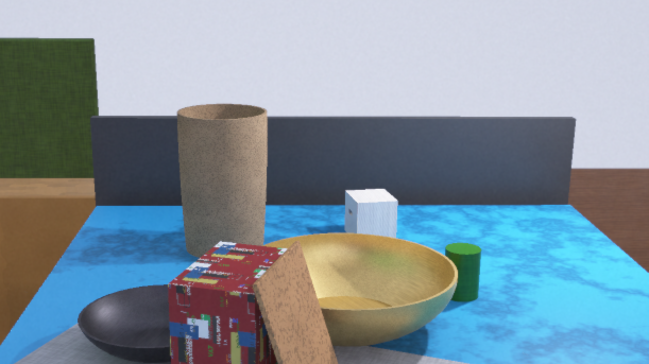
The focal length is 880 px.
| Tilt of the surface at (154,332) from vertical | 90° |
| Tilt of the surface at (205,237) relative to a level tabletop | 87° |
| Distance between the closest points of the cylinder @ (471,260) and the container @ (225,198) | 0.268 m |
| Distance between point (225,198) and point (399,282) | 0.261 m |
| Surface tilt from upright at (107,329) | 54° |
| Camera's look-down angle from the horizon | 15° |
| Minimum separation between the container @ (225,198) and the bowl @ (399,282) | 0.120 m |
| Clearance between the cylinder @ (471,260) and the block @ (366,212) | 0.188 m |
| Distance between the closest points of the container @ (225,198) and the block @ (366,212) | 0.127 m |
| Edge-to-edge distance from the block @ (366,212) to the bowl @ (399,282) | 0.150 m |
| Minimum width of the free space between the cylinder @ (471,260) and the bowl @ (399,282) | 0.022 m |
